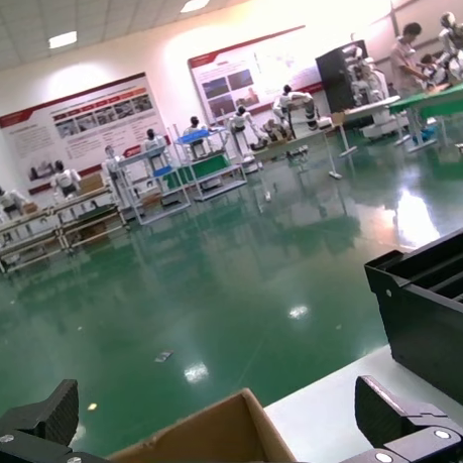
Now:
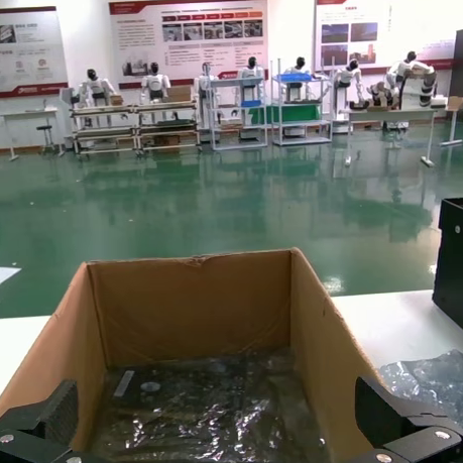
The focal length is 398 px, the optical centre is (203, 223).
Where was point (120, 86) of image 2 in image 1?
[30, 192]
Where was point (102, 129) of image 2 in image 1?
[24, 240]
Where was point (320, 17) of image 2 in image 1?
[198, 78]
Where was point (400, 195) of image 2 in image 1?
[325, 210]
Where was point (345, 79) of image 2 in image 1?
[239, 123]
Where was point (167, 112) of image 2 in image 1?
[85, 203]
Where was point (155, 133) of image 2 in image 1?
[79, 227]
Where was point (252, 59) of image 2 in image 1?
[150, 130]
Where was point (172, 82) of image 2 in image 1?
[81, 173]
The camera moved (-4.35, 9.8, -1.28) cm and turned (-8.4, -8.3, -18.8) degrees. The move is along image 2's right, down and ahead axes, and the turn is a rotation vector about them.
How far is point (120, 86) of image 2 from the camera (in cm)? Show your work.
Same point in image 1: (30, 192)
Lens distortion: small
Corrected for the turn = (30, 192) rotated by (8.4, 8.3, 18.8) degrees = (118, 92)
Shift in y = 92 − 86 = 6 px, too small to triangulate
Estimated depth ≈ 650.8 cm
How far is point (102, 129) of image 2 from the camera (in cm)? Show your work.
Same point in image 1: (24, 240)
Lens distortion: small
Corrected for the turn = (24, 240) rotated by (8.4, 8.3, 18.8) degrees = (100, 136)
Shift in y = 136 − 129 = 7 px, too small to triangulate
Estimated depth ≈ 619.7 cm
